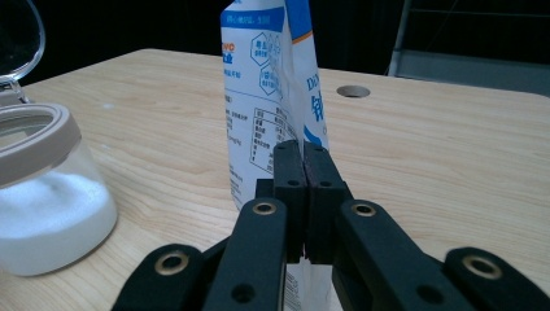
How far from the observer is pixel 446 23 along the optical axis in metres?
1.315

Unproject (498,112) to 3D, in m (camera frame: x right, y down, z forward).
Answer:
(0.279, -0.054, 0.348)

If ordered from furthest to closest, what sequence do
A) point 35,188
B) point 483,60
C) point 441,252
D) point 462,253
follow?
point 483,60, point 441,252, point 35,188, point 462,253

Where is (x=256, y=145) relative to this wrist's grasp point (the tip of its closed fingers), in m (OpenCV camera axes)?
(-0.018, -0.011, 0.023)

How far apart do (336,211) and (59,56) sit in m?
1.209

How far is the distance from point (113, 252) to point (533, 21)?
5.347 feet

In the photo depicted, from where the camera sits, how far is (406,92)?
0.407 meters

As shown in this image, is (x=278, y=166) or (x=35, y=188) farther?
(x=35, y=188)

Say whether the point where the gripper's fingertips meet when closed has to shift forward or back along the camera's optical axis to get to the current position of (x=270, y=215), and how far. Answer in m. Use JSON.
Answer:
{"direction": "back", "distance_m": 0.043}

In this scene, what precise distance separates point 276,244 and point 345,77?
1.487 ft

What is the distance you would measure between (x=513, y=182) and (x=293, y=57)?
9.96 inches

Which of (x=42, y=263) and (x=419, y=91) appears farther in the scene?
(x=419, y=91)

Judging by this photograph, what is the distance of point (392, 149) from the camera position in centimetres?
29.2

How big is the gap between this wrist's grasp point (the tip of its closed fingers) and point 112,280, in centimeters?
15.5

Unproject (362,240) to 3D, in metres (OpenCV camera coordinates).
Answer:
(0.019, 0.018, 0.061)

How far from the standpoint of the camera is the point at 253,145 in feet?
0.448

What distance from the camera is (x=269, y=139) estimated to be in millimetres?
129

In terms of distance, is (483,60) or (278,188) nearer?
(278,188)

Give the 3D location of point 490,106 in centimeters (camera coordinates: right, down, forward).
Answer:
(27.8, -6.2, 35.9)

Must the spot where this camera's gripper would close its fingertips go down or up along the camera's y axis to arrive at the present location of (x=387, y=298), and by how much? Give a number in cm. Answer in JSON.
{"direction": "down", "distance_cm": 1.9}

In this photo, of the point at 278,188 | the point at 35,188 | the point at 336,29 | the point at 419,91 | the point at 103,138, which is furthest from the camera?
the point at 336,29

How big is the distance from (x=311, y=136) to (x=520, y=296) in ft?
0.274

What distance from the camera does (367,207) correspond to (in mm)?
74

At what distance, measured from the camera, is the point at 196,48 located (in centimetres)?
148.4

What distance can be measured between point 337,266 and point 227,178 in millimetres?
197

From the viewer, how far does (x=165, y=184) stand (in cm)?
26.2

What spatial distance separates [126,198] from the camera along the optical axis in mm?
248
